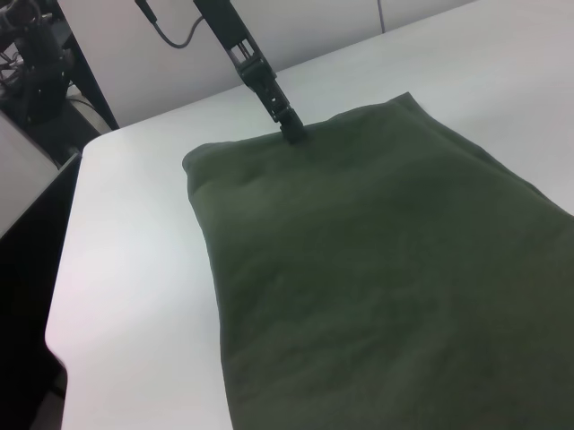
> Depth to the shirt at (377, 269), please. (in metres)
approx. 0.355m
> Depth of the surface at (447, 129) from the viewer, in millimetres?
approx. 476mm
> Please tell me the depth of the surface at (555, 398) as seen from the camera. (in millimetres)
approx. 253mm
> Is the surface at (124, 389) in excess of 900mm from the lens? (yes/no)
no
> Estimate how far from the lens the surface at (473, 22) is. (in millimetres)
approx. 694mm
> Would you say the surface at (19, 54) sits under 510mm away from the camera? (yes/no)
no
